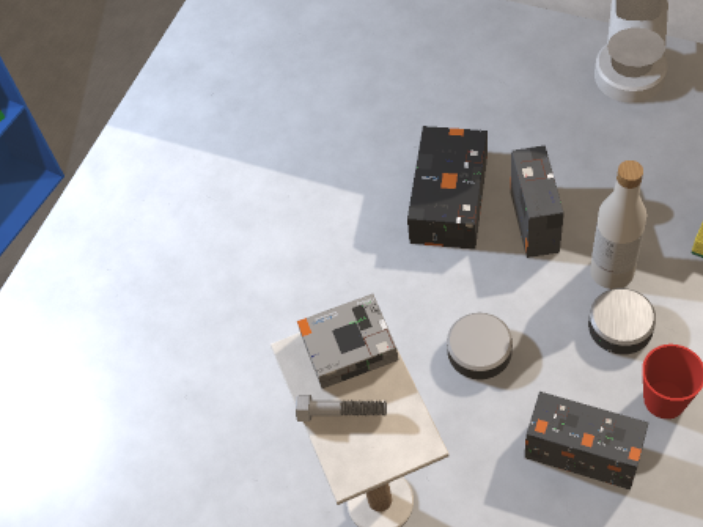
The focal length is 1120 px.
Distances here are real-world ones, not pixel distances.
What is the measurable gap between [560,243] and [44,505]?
2.476 feet

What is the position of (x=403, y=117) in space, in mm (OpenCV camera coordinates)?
(79, -222, 1692)

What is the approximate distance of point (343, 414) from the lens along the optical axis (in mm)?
1095

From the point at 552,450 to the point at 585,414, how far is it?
0.194 ft

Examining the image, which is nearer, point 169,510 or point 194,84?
point 169,510

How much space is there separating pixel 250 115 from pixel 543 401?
67.1 cm

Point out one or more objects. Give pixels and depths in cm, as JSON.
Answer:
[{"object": "bolt", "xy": [335, 408], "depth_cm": 109.2}, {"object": "box", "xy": [585, 439], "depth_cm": 131.2}]

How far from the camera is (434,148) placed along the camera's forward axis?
1574 millimetres

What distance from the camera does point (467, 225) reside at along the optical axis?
1.506 metres

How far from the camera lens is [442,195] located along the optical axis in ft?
5.020

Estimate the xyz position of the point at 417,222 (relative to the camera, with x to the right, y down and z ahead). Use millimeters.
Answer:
(90, -56, 1520)

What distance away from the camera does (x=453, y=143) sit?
1.575m

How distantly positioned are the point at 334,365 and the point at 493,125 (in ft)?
2.231

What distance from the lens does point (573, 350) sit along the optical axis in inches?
57.40

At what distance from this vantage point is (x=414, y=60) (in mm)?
1749

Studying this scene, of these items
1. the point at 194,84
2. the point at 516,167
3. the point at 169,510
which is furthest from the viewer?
the point at 194,84

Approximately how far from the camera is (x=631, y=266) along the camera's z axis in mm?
1459

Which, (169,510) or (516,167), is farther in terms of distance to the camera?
(516,167)
